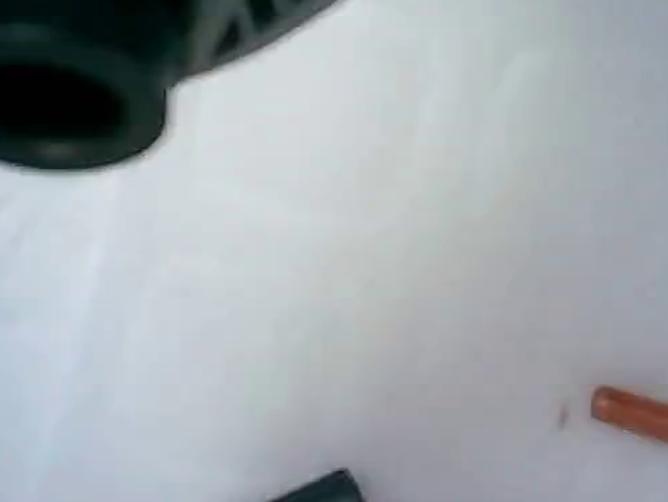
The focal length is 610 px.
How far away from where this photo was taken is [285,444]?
0.30 meters

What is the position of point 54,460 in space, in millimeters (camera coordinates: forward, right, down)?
(293, -133, 100)

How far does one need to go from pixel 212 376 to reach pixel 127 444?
50 millimetres

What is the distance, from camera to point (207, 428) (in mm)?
301

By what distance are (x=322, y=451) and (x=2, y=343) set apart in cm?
16.6

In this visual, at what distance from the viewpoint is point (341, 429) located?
0.31 meters

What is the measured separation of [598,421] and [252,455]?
0.18 metres

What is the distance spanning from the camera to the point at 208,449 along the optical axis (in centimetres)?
29.9

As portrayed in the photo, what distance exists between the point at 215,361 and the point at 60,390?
0.246 ft

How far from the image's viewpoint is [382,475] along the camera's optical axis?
0.993 ft

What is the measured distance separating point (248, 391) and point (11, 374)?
0.374 feet

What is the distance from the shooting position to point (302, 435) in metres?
0.30

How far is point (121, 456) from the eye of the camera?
0.30 metres

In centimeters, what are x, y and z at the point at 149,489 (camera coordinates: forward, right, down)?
(29.4, -8.8, 11.4)

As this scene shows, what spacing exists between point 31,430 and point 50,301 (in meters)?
0.06

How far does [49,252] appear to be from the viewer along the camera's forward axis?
0.31 metres

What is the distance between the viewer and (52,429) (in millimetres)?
296

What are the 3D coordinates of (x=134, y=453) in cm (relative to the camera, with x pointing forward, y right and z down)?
(29.6, -9.6, 9.8)
